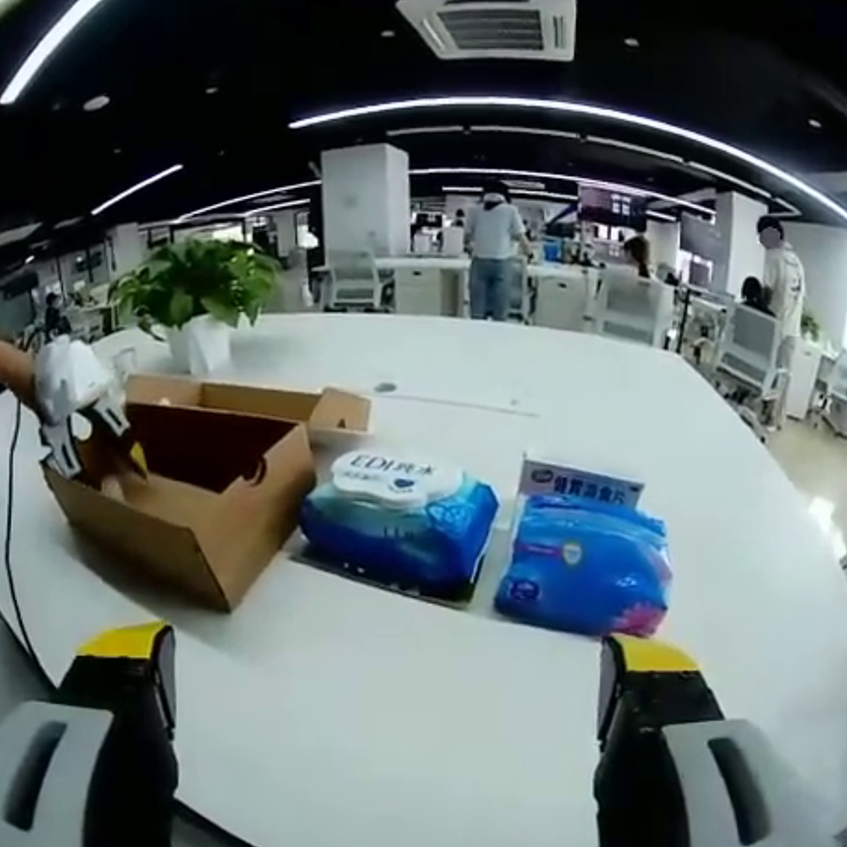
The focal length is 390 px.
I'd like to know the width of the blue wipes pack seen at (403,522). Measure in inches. About 5.6 in
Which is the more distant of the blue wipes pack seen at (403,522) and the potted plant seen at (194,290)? The potted plant
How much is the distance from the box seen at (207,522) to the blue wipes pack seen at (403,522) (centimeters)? About 13.8 cm
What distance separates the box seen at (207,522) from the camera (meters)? About 0.237 m
